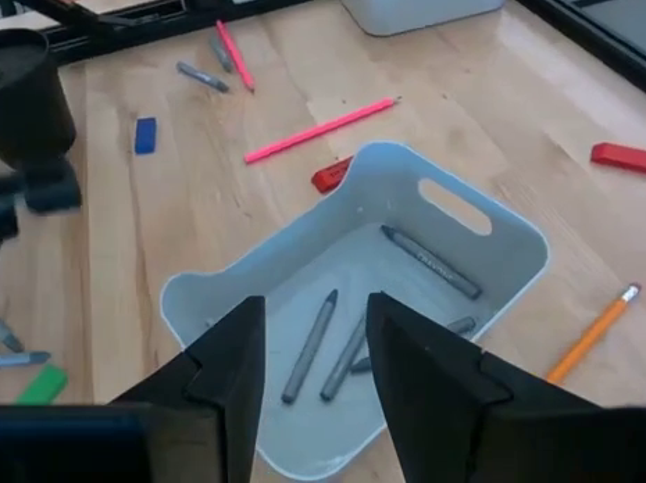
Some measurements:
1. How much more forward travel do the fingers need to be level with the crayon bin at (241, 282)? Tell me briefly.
About 18.1cm.
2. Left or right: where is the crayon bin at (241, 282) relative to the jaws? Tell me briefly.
Should be left.
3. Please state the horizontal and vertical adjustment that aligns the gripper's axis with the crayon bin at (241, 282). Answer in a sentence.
It's 3.1cm left and 8.3cm down.
